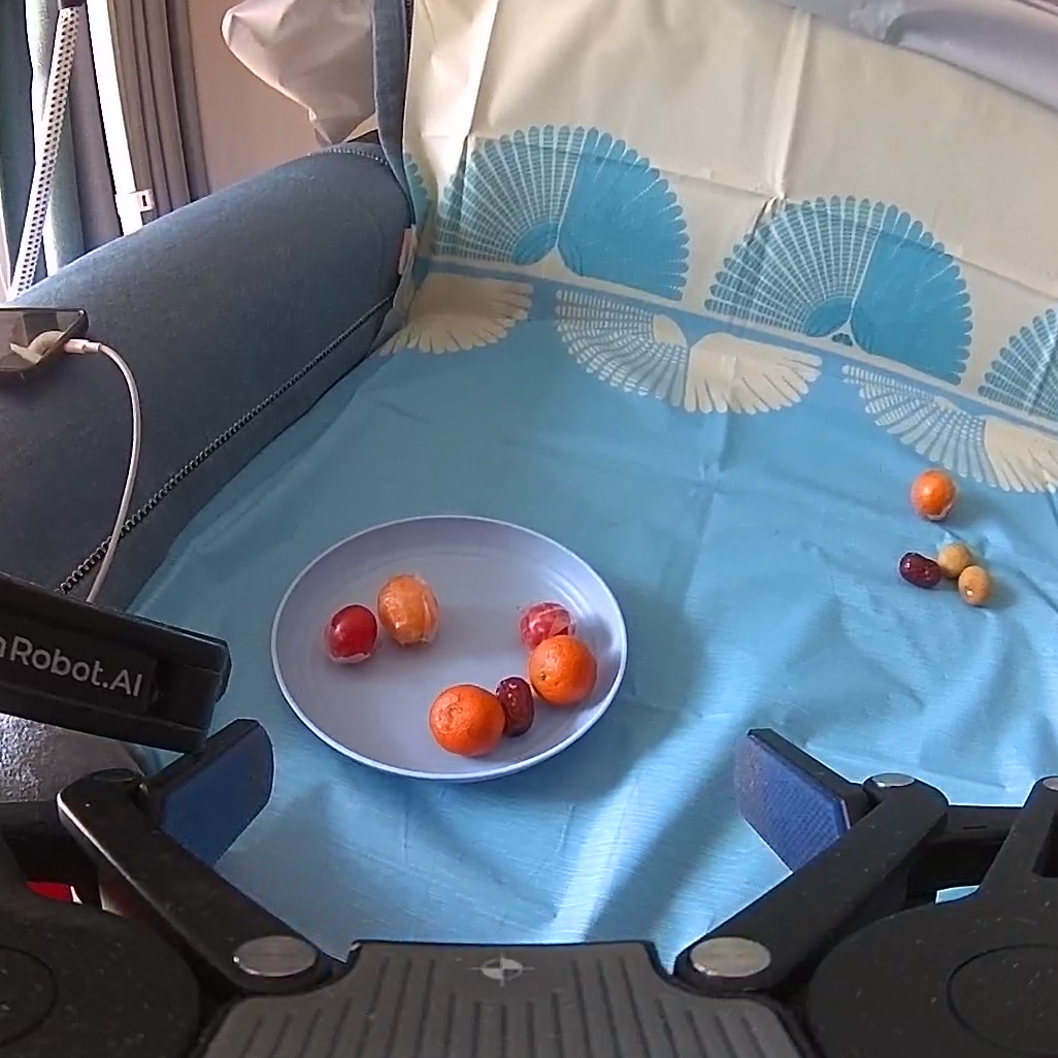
[request] Quick one: is the pale blue plate under 0.13 meters wide?
(A) Yes (B) No
[reply] B
[request] The dark date at (917, 570) from the pale blue plate at (471, 563), distance?
(A) 0.151 meters (B) 0.311 meters (C) 1.323 meters (D) 0.642 meters
[reply] B
